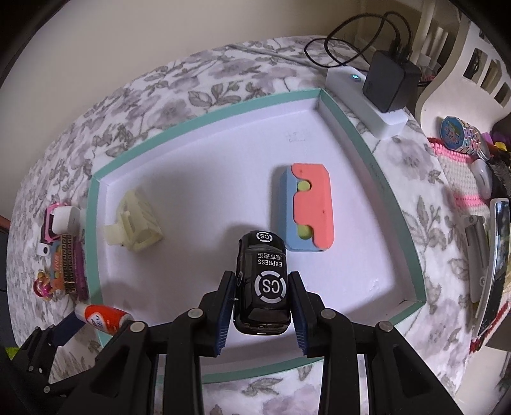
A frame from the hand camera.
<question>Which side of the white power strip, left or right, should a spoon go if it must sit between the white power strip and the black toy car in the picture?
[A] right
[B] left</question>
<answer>B</answer>
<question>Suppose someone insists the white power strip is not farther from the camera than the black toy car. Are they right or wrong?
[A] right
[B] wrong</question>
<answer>B</answer>
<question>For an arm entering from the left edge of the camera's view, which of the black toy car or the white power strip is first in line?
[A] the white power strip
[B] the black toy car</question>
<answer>B</answer>
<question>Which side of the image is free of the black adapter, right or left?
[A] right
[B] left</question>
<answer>B</answer>
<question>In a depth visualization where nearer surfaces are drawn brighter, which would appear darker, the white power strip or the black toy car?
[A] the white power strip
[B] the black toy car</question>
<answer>A</answer>
